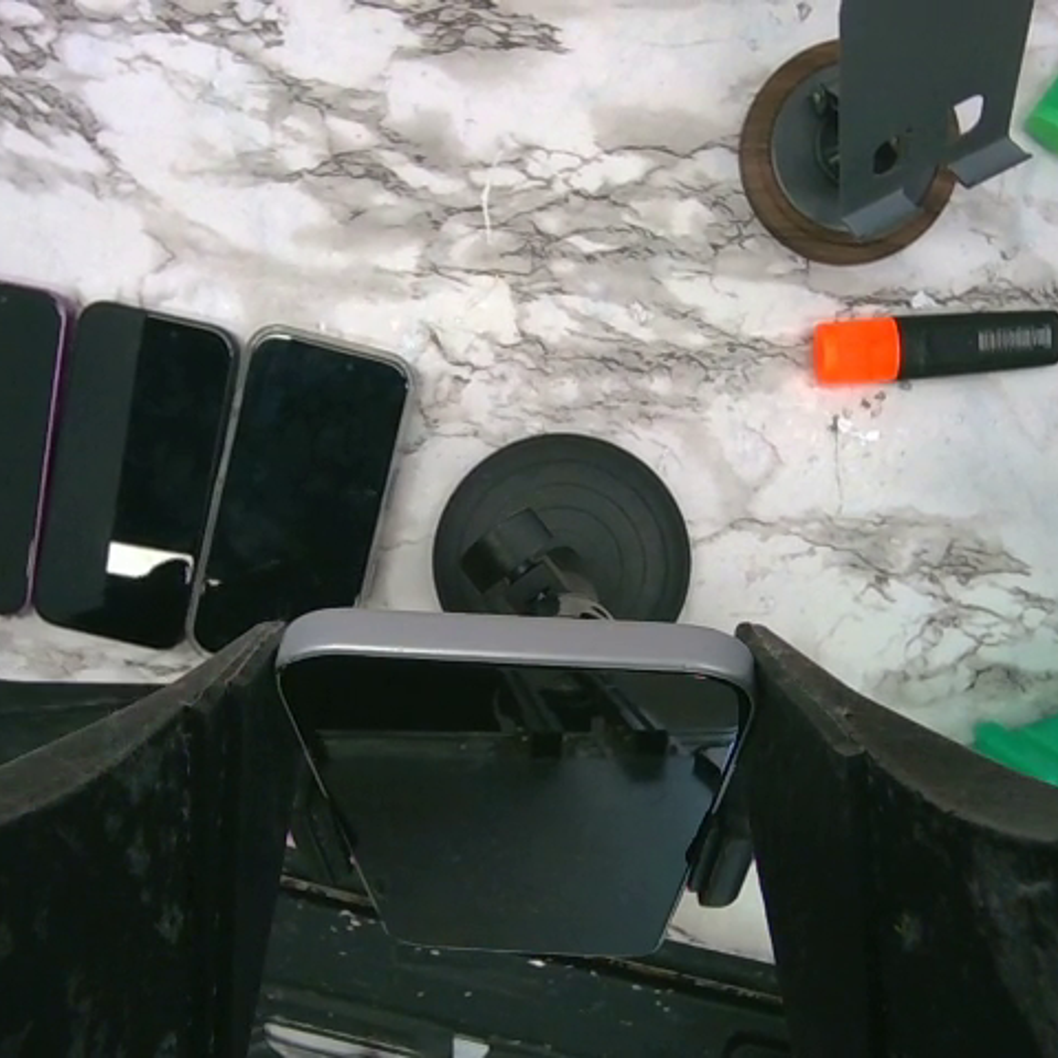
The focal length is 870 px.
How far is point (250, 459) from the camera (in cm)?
37.4
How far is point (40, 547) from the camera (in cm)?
38.1
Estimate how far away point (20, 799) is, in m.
0.076
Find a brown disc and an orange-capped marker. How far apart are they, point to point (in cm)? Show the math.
Brown disc: at (812, 241), depth ≈ 36.8 cm
Orange-capped marker: at (889, 347), depth ≈ 36.2 cm
Gap across the image ≈ 5.6 cm
Depth gap = 36.8 - 36.2 = 0.6 cm
Total distance = sqrt(gap across the image^2 + depth gap^2) = sqrt(5.6^2 + 0.6^2) = 5.6 cm
